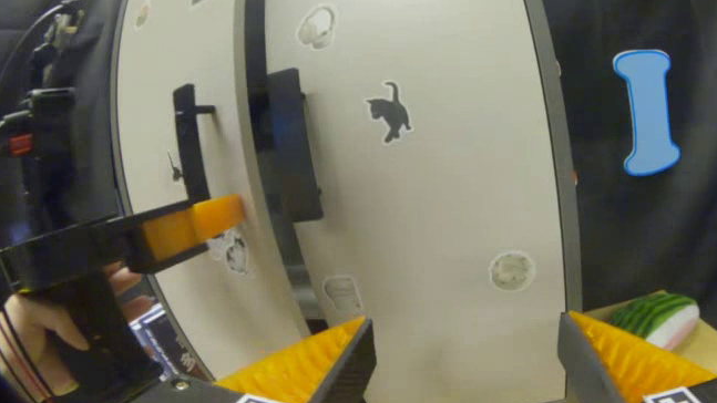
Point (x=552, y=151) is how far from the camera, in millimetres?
Approximately 269mm
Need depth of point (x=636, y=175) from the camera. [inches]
Approximately 20.8in
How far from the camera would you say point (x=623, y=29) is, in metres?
Approximately 0.455m
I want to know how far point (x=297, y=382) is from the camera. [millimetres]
Approximately 102mm
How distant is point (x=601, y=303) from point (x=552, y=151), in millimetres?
Approximately 595mm
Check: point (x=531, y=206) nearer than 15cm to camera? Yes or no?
No
